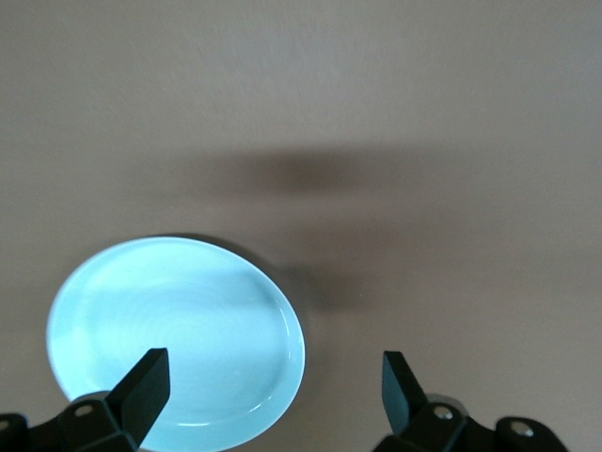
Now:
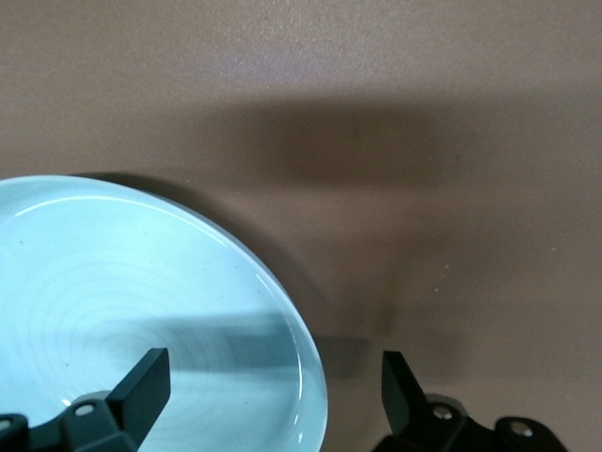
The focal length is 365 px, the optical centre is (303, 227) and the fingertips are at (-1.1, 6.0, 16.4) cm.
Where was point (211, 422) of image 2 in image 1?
[230, 380]
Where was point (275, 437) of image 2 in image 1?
[270, 387]
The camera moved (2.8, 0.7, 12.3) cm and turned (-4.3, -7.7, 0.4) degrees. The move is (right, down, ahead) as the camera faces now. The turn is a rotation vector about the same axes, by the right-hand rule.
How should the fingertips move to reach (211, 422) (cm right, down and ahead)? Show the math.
Same point in image 1: (230, 380)
Lens distortion: small
Without the rotation = (230, 380) rotated by (4.3, 7.7, -0.4) degrees = (282, 347)
Parallax in y = 347 − 422 = -75 px
Pixels from centre = 347 − 227 = 120 px
Depth = (focal length × move down − pixels from centre × move ahead) / parallax = (365 × 0.7 − 120 × 12.3) / (-75) = (255.5 − 1476) / (-75) = -1220.5 / (-75) = 16.3 cm
Right of the camera = (x − centre x) × depth / focal length = (211 − 303) × 16.3 / 365 = -4.1 cm
Down from the camera = (y − centre y) × depth / focal length = (422 − 227) × 16.3 / 365 = 8.7 cm
From the fingertips = (right, down, depth) − fingertips = (-4.1, 8.7, 16.3) − (-1.1, 6.0, 16.4) = (-3.0, 2.7, -0.1) cm
Between the fingers? no
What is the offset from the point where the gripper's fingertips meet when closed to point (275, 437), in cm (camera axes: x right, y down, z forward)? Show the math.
Same point in image 1: (270, 387)
Lens distortion: small
Without the rotation = (270, 387) rotated by (4.3, 7.7, -0.4) degrees = (320, 355)
Parallax in y = 355 − 437 = -82 px
Pixels from centre = 355 − 227 = 128 px
Depth = (focal length × move down − pixels from centre × move ahead) / parallax = (365 × 0.7 − 128 × 12.3) / (-82) = (255.5 − 1574.4) / (-82) = -1318.9 / (-82) = 16.1 cm
Right of the camera = (x − centre x) × depth / focal length = (275 − 303) × 16.1 / 365 = -1.2 cm
Down from the camera = (y − centre y) × depth / focal length = (437 − 227) × 16.1 / 365 = 9.3 cm
From the fingertips = (right, down, depth) − fingertips = (-1.2, 9.3, 16.1) − (-1.1, 6.0, 16.4) = (-0.1, 3.3, -0.3) cm
Between the fingers? no
